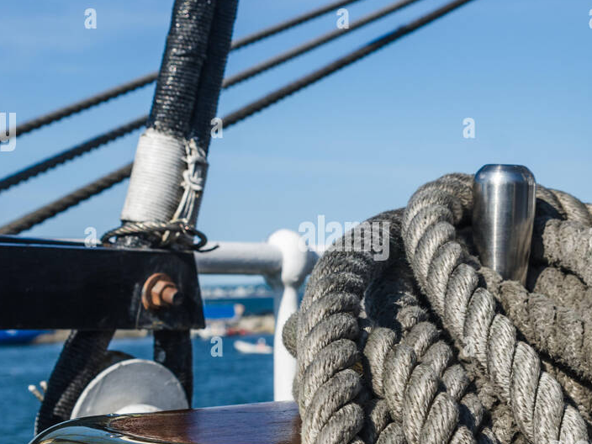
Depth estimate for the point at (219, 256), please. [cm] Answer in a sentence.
The distance from the camera to the point at (219, 256) is 149.0 centimetres.
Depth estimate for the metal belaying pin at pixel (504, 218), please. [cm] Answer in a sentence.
The distance from the camera to the metal belaying pin at pixel (504, 218) is 98.5 centimetres.
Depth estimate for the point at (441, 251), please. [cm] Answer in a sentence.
The distance from the camera to the point at (441, 251) is 96.3 centimetres.
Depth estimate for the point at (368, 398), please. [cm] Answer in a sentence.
The distance from the camera to the point at (368, 398) is 91.1 centimetres.
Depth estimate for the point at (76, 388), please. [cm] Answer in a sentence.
The distance from the camera to the point at (76, 388) is 141.4 centimetres.
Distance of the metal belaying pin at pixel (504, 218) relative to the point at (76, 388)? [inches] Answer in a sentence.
The real-world distance between the point at (76, 388) and the metal belaying pin at pixel (504, 218) is approximately 22.4 inches.
